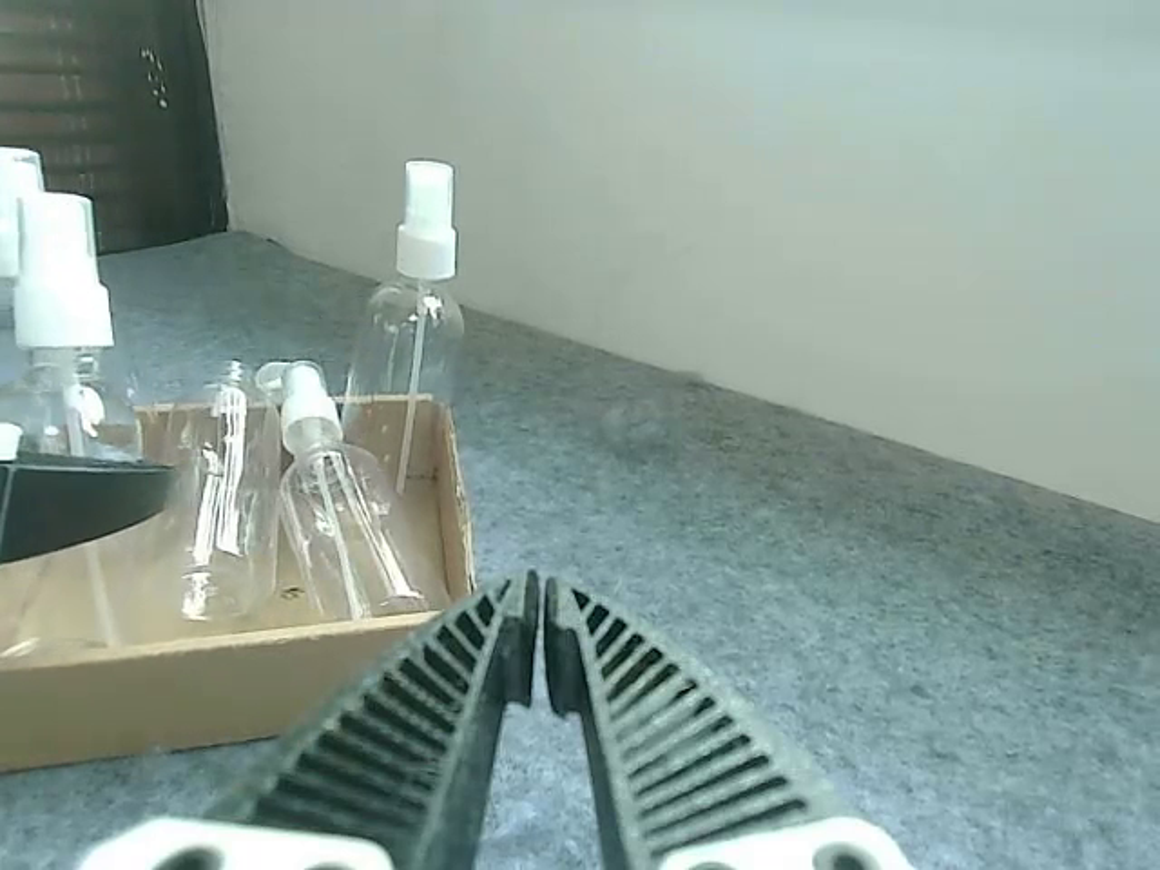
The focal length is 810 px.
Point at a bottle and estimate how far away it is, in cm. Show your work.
Position in the image: (408, 339)
Endpoints: (364, 314), (461, 337)
Apparent size = √((461 - 364)² + (337 - 314)²) = 100 px
Real size ≈ 3.9 cm
Distance = focal length · real size / apparent size = 810 · 3.9 / 100 = 31.6 cm
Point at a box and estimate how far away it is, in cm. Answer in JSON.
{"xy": [183, 693], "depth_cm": 23.0}
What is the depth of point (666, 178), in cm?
46.7
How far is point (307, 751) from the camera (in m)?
0.085
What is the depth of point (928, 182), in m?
0.393
